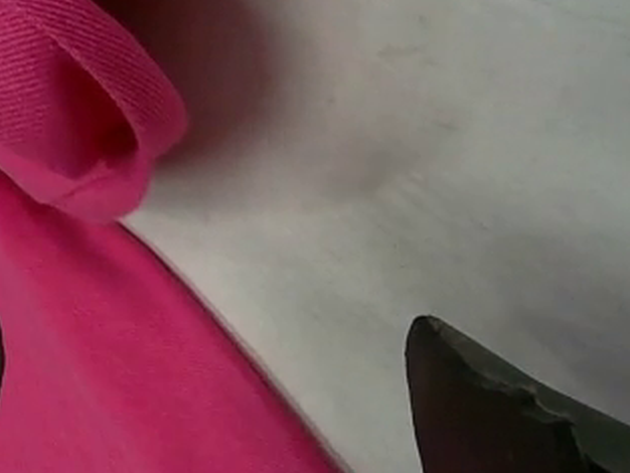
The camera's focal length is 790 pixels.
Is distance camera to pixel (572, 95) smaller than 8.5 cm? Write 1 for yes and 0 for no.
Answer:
0
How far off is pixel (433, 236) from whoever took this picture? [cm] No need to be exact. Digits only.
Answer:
18
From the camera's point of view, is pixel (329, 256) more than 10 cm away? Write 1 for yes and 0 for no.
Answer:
1
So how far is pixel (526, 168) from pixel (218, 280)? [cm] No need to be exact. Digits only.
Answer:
10
